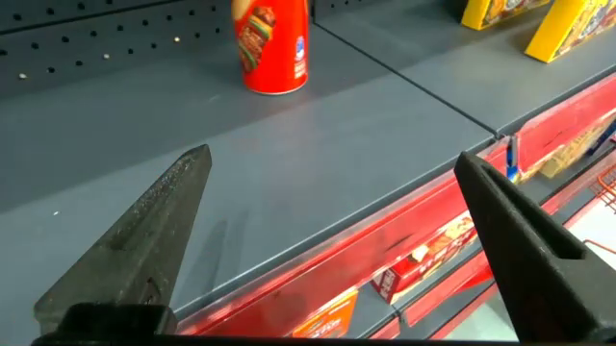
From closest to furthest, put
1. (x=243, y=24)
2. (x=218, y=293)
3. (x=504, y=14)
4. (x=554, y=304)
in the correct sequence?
(x=554, y=304) → (x=218, y=293) → (x=243, y=24) → (x=504, y=14)

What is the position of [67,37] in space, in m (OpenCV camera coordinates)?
(-0.250, -0.148, 0.324)

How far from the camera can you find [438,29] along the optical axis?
42.4 centimetres

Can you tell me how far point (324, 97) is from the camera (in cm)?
31.6

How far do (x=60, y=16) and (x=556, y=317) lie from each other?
1.427ft

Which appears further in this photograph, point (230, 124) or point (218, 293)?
point (230, 124)

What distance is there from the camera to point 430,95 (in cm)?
31.3

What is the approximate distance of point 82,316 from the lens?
6.4 centimetres

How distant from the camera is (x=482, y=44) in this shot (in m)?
0.39

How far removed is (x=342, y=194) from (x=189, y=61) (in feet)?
0.88

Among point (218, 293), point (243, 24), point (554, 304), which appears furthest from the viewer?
point (243, 24)

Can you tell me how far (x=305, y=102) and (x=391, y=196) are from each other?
0.13 m

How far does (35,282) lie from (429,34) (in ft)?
1.55

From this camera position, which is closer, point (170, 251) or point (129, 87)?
point (170, 251)

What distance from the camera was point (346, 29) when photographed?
42.3cm

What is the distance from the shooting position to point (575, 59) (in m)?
0.36

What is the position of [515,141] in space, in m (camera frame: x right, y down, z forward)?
(0.194, -0.034, 0.289)

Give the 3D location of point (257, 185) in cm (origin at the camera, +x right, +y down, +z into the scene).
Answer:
(-3.7, 0.6, 23.8)

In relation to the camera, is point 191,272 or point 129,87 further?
point 129,87

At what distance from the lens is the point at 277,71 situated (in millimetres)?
310

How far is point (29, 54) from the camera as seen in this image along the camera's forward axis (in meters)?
0.32

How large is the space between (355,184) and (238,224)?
3.60 inches

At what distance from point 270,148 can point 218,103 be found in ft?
0.29
